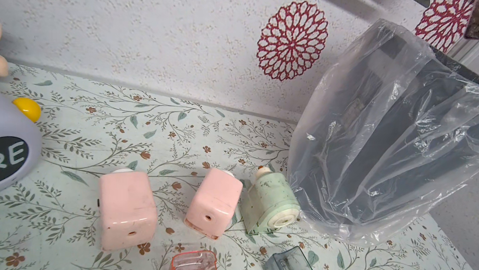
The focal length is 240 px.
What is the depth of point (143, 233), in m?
0.26
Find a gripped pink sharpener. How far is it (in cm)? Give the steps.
Pixel: (215, 200)
Endpoints: (196, 192), (234, 212)
Span in the image = sqrt((234 - 196)**2 + (212 - 192)**2) = 43 px
True span ~ 5.2 cm
Depth = focal length * true span / span in the image = 240 * 5.2 / 43 = 29.0 cm
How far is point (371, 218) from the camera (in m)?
0.36
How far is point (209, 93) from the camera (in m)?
0.58
